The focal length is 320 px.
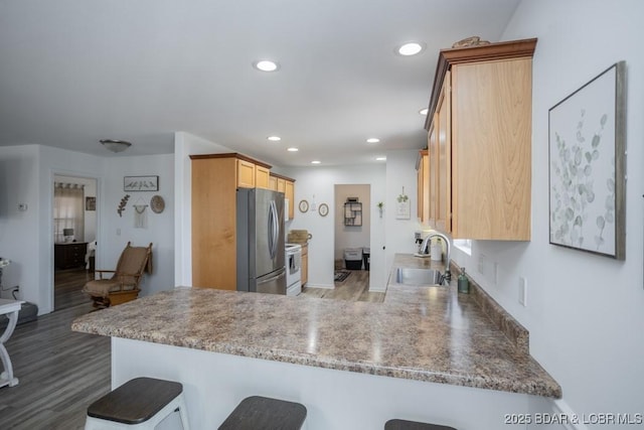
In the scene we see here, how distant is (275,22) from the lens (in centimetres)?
160

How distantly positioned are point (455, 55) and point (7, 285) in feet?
21.1

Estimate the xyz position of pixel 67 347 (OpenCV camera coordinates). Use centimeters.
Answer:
(-277, 145, 345)

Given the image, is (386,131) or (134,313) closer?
(134,313)

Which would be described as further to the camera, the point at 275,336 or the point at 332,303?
the point at 332,303

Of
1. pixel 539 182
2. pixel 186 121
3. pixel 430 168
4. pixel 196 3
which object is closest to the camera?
pixel 539 182

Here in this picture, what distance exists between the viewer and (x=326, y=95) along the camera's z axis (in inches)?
102

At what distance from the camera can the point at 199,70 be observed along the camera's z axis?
216 cm

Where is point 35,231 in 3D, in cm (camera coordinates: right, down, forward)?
(-407, 23, 450)

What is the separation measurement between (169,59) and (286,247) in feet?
12.4

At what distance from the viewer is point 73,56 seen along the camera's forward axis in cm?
196

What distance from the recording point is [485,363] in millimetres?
1109

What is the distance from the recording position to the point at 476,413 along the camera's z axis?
1182 mm

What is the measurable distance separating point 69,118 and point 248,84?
7.18 ft

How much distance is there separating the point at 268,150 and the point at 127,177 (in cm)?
256

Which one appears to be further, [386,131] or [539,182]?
[386,131]

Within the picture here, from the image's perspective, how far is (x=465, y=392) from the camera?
1191mm

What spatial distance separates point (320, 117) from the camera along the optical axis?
125 inches

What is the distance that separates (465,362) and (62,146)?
5.67 meters

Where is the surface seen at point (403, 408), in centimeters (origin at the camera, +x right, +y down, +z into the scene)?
(32, 75, 124)

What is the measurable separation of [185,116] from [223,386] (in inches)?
103

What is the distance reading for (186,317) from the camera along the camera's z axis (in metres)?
1.60

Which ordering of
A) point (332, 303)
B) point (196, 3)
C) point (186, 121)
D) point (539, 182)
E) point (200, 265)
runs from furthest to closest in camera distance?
1. point (200, 265)
2. point (186, 121)
3. point (332, 303)
4. point (196, 3)
5. point (539, 182)
